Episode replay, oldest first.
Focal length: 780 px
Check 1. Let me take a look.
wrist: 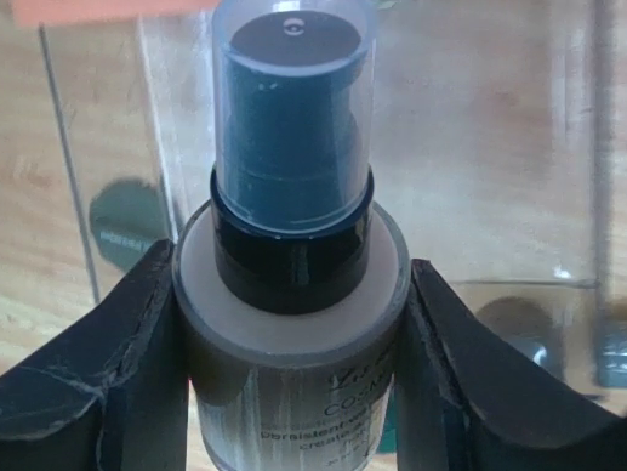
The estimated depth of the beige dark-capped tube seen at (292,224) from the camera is 10.3 cm.
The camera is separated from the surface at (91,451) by 7.2 cm.
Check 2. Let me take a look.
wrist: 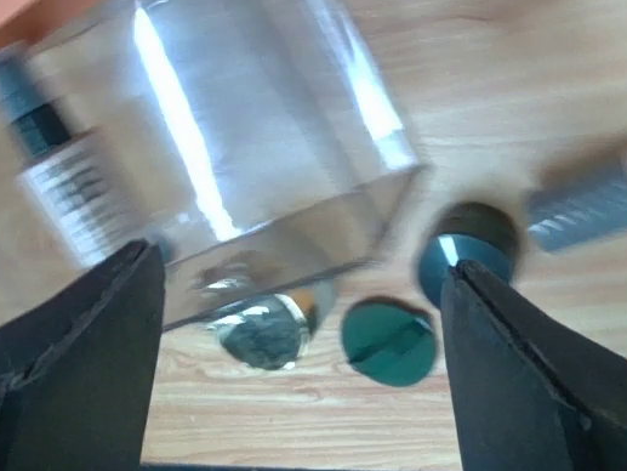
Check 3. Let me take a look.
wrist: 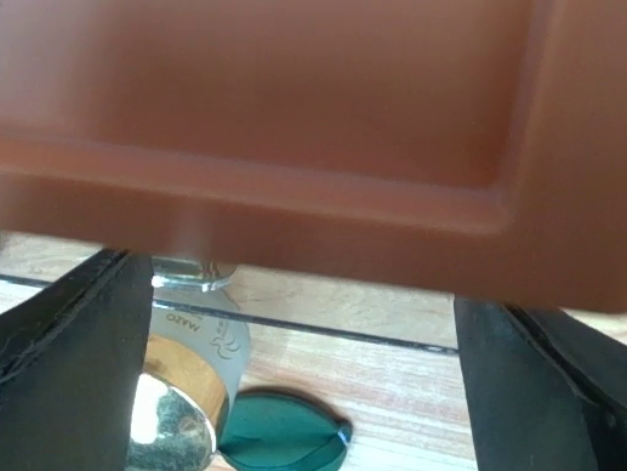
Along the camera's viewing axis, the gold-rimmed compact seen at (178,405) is 24.7 cm out.
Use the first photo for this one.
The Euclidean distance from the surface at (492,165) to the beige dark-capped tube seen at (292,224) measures 26.1 cm.
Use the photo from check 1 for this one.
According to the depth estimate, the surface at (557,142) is 33.7 cm from the camera.
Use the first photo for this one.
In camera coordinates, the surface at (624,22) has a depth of 31.2 cm.
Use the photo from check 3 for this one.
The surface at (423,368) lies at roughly 28.5 cm from the camera.
